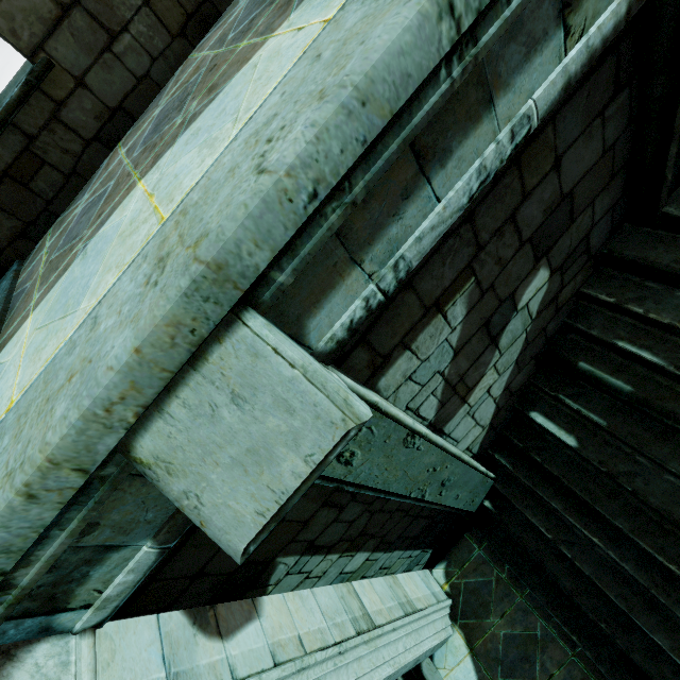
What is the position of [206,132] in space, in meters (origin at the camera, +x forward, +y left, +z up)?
(1.86, 0.73, 1.13)

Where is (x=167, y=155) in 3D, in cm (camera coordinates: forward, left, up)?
(214, 109, 116)

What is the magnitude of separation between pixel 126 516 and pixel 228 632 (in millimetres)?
1300

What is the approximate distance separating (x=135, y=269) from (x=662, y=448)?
13.9ft

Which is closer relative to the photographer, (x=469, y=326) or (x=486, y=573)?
(x=469, y=326)

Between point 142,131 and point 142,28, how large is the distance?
1209 millimetres

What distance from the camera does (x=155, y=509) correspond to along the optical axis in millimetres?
1507

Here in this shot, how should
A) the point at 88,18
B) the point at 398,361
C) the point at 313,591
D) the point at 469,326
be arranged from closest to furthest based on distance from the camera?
the point at 398,361, the point at 469,326, the point at 313,591, the point at 88,18

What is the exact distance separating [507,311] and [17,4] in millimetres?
4931

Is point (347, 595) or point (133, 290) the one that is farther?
point (347, 595)

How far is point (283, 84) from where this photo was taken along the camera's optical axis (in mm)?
1215

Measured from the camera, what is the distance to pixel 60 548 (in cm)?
122

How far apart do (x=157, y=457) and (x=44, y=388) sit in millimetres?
505

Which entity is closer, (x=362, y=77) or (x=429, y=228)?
(x=362, y=77)

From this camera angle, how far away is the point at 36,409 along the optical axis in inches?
45.3

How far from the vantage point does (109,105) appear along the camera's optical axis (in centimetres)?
354

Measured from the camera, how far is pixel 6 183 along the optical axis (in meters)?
3.42

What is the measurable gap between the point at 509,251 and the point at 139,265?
2265 mm

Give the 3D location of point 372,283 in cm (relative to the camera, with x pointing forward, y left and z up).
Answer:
(152, -14, 25)

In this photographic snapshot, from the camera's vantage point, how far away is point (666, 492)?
3074mm

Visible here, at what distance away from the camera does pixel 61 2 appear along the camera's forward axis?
3.04 m

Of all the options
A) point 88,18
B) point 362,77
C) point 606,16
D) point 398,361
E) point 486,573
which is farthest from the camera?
point 486,573

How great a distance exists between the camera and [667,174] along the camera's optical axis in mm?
2559
